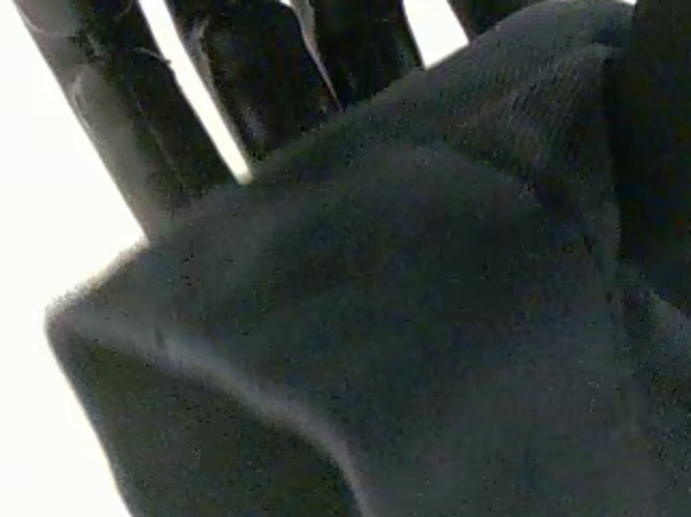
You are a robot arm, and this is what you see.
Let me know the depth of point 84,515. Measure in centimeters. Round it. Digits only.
64
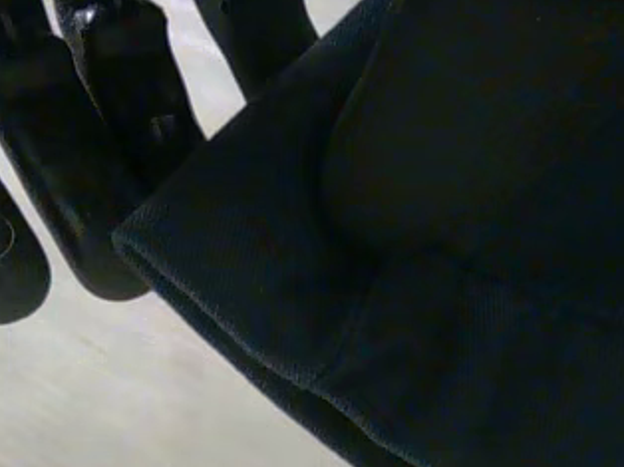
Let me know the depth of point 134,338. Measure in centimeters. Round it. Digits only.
62
